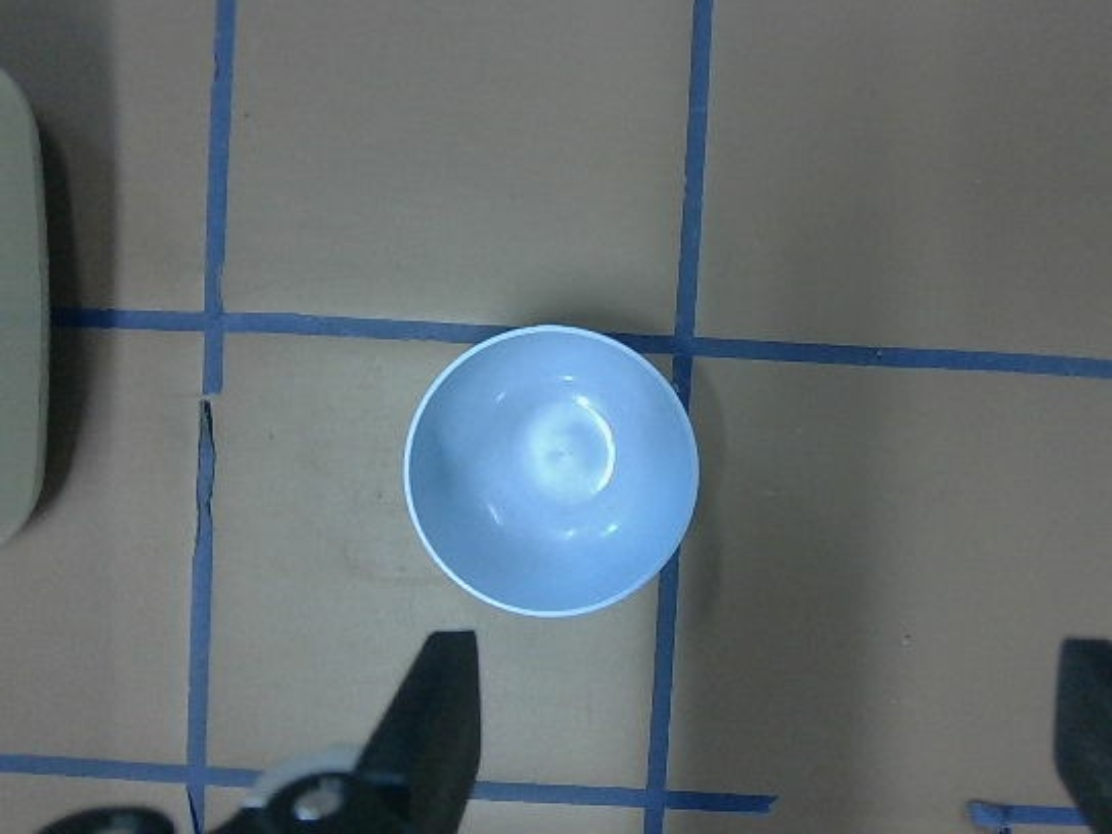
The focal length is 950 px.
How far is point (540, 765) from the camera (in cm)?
50.5
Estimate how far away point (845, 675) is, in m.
0.50
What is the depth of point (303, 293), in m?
0.49
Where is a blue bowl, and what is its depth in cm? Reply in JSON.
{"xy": [552, 460], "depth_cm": 49.1}
